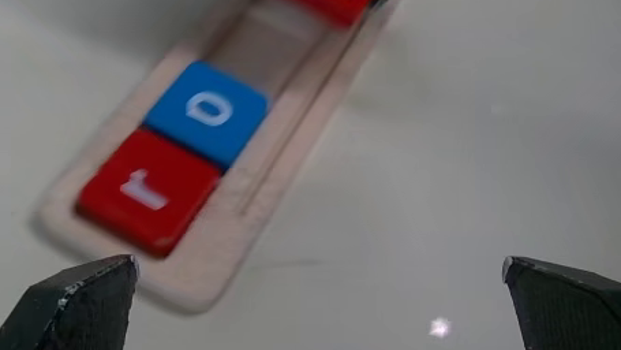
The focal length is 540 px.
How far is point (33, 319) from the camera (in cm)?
7.0
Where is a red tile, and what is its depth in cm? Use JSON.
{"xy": [146, 193], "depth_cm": 15.7}
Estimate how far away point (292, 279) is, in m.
0.158
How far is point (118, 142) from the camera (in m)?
0.167
